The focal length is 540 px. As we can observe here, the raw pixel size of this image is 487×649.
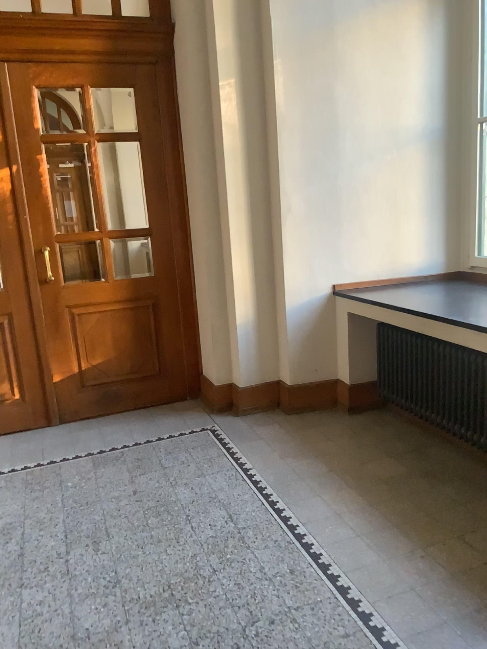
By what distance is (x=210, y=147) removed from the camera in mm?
3854

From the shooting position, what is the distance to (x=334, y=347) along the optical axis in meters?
4.08

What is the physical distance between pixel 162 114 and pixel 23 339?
198 cm

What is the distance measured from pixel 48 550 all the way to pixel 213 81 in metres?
3.04

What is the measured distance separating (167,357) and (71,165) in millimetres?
1652

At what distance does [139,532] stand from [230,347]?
5.60ft

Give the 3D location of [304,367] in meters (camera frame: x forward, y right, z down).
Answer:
(4.11, 0.47, 0.38)

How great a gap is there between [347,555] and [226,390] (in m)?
1.94

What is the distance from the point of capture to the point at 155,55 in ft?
13.0

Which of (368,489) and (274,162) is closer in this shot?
(368,489)

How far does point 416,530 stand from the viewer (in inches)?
100

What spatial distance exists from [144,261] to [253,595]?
272 cm

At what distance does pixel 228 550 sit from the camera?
2.49 meters

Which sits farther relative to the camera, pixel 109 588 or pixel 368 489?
pixel 368 489

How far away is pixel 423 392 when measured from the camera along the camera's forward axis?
3.43 meters

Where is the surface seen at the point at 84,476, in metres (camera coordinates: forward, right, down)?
(3.28, -0.96, 0.97)

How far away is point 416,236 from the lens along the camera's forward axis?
13.4ft

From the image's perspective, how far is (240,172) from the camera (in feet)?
12.7

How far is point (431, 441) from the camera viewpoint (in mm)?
3420

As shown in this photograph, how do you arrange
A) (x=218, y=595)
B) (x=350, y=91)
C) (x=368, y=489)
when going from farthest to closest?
(x=350, y=91)
(x=368, y=489)
(x=218, y=595)

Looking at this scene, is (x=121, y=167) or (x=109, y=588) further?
(x=121, y=167)

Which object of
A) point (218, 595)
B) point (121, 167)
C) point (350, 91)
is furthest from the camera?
point (121, 167)

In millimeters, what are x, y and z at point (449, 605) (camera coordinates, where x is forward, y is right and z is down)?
(2074, 791, 1106)
